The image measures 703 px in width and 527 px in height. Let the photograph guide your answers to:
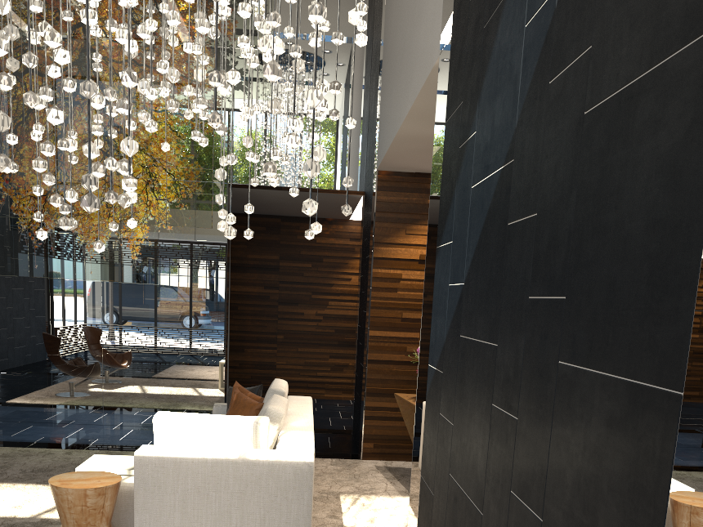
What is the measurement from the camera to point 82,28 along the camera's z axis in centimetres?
733

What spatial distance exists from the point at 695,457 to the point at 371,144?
6.91 m

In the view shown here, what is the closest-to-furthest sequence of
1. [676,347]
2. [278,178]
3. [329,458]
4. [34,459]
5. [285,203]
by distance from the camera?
1. [676,347]
2. [278,178]
3. [34,459]
4. [329,458]
5. [285,203]

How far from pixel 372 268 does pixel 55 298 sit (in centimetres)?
374

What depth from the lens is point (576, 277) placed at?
1626 mm

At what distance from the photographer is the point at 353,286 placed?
11.2 metres

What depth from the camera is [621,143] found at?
1.48 m

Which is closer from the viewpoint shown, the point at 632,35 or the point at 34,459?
the point at 632,35

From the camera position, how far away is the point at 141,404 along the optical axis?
8085 mm

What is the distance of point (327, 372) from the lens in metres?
11.2

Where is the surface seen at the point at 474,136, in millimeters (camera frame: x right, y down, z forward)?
(462, -460, 2830)

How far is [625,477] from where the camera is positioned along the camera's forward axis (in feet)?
4.13

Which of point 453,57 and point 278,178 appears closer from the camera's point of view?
point 278,178

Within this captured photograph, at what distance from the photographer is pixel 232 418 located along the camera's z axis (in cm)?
416

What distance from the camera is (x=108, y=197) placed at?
2.05 m

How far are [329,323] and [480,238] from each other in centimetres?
867

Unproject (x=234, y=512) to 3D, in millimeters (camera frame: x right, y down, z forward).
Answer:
(-680, 1414, 3866)

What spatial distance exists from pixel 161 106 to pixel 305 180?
174 cm

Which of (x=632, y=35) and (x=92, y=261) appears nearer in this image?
(x=632, y=35)

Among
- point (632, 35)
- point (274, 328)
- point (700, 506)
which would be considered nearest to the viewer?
point (700, 506)

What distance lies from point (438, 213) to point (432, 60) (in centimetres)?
98

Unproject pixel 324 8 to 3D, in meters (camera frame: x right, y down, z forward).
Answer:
(-0.06, -0.60, 1.89)

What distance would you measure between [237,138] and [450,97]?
5.20 meters
